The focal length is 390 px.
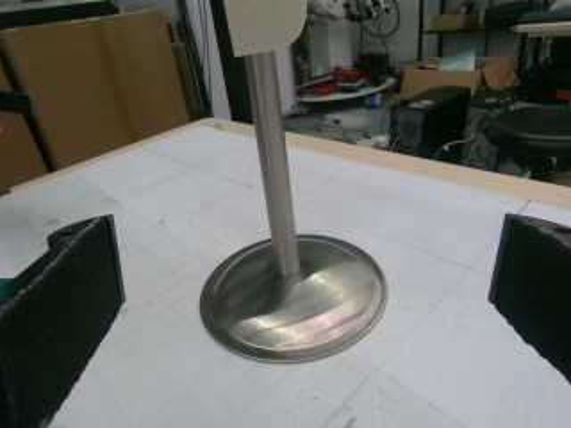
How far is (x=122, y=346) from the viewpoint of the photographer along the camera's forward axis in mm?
277

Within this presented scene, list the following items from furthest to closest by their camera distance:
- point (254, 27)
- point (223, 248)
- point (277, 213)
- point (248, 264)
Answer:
point (223, 248), point (248, 264), point (277, 213), point (254, 27)

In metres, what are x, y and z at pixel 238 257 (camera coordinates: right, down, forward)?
(-0.043, 0.039, 0.349)

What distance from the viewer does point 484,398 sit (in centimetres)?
21.4

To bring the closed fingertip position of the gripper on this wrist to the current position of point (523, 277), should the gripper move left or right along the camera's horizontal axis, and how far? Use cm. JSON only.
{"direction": "right", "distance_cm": 4.9}

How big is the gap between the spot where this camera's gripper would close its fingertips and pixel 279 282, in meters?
0.199

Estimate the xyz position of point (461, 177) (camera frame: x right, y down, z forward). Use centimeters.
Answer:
(19.5, -4.1, 44.4)

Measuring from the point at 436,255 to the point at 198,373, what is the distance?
208 mm

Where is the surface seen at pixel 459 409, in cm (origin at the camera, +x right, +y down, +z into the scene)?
(9.2, 10.4, 21.1)

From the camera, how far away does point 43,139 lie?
5.715ft

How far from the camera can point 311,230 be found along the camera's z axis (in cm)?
38.2

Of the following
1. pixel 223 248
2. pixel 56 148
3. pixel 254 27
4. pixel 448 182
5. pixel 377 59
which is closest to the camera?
pixel 254 27

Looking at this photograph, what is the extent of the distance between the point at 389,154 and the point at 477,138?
135.9 cm

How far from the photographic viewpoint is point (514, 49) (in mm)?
2869

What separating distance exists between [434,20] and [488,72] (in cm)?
83.5

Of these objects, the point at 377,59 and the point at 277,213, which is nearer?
the point at 277,213

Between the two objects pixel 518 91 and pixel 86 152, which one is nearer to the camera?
pixel 86 152

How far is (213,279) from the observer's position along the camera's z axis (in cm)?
32.8

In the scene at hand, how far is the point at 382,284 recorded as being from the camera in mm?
299

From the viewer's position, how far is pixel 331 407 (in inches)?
8.64

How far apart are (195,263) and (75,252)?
0.297 metres

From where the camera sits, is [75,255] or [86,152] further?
[86,152]

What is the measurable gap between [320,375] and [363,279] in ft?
0.289

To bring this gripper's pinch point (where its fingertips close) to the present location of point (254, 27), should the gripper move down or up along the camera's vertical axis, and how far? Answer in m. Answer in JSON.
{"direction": "up", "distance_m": 0.107}

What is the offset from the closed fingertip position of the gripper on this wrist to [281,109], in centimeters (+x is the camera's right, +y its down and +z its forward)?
(-0.5, -7.2, 13.0)

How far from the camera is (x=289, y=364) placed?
0.249 meters

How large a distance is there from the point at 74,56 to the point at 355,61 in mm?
2500
